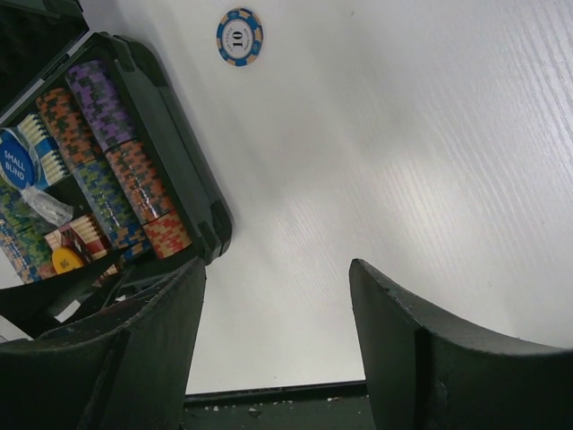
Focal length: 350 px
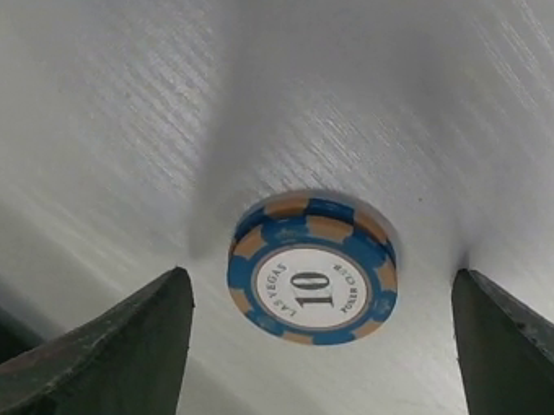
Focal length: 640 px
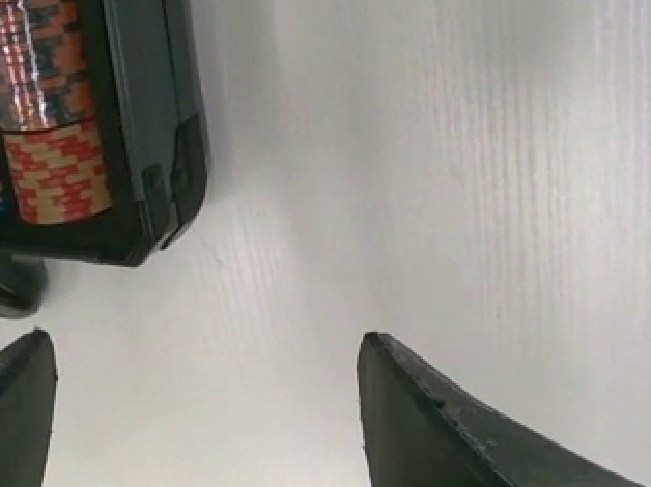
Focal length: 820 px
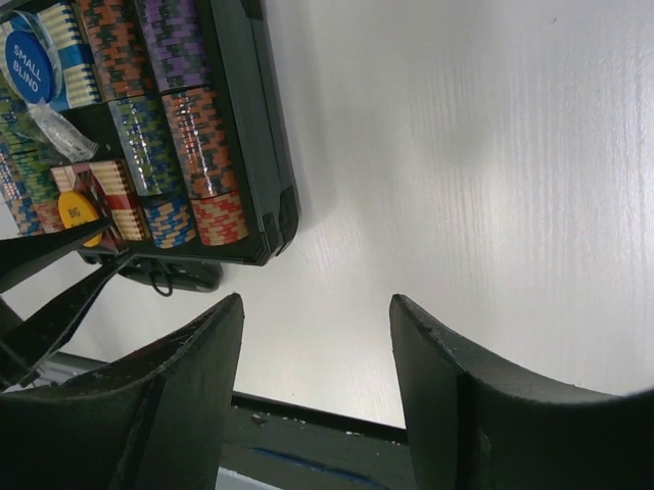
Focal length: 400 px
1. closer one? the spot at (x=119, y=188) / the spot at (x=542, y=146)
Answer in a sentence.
Comparing the spot at (x=119, y=188) and the spot at (x=542, y=146), the smaller distance from the camera belongs to the spot at (x=542, y=146).
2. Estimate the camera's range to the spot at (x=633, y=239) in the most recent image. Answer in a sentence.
Measured from the camera, the spot at (x=633, y=239) in the most recent image is 218 mm away.
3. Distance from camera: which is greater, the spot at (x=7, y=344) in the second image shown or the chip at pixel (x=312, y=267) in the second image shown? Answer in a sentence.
Between the spot at (x=7, y=344) in the second image shown and the chip at pixel (x=312, y=267) in the second image shown, the object deeper in the scene is the spot at (x=7, y=344) in the second image shown.
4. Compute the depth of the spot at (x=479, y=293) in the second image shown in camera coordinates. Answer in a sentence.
Relative to the camera, the spot at (x=479, y=293) in the second image shown sits at a depth of 123 mm.
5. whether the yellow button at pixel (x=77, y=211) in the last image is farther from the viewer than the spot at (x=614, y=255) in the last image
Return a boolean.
True
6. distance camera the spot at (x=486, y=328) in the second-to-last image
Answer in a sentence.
The z-distance from the camera to the spot at (x=486, y=328) in the second-to-last image is 307 mm.
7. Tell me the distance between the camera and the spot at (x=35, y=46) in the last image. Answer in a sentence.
The camera depth at the spot at (x=35, y=46) in the last image is 271 mm.
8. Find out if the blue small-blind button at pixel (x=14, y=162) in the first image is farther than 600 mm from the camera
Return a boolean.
False
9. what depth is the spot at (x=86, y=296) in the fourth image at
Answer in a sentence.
The depth of the spot at (x=86, y=296) in the fourth image is 244 mm.
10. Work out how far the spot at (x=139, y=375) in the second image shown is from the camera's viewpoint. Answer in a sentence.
The distance between the camera and the spot at (x=139, y=375) in the second image shown comes out to 109 mm.
